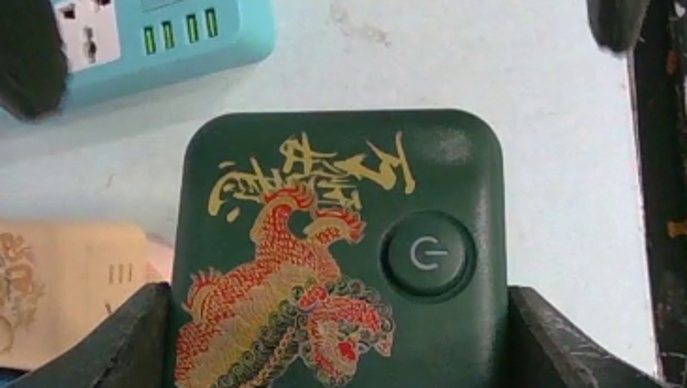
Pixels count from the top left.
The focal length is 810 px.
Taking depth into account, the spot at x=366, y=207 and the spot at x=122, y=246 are 22.1 cm apart.
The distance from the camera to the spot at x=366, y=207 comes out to 13.4 cm.
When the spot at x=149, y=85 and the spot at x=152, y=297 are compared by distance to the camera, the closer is the spot at x=152, y=297.
